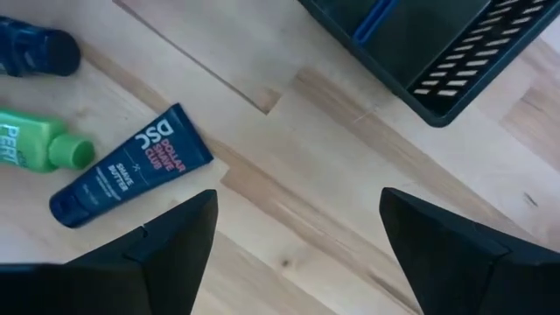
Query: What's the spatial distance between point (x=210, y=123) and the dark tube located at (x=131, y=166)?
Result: approx. 0.059 metres
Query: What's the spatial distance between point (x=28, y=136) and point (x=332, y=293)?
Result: approx. 0.231 metres
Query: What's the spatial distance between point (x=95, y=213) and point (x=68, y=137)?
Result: approx. 0.055 metres
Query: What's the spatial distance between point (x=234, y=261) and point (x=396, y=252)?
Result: approx. 0.142 metres
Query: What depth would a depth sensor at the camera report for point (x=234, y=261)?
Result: approx. 0.210 metres
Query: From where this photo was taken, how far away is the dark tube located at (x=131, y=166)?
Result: approx. 0.187 metres
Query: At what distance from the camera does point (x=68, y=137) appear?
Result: approx. 0.190 metres
